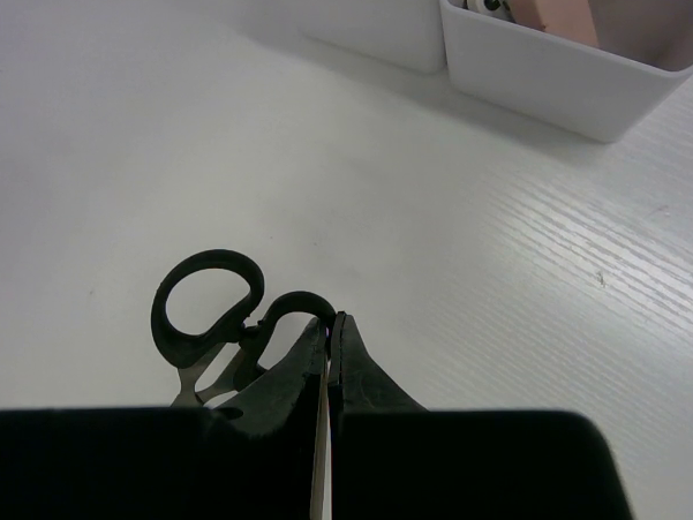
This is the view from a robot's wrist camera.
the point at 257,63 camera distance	27.0 centimeters
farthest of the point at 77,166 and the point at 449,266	the point at 77,166
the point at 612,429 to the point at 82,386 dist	29.7 centimeters
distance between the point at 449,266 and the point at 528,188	5.5 centimeters
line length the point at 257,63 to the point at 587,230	20.3 centimeters
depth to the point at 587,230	21.7 centimeters
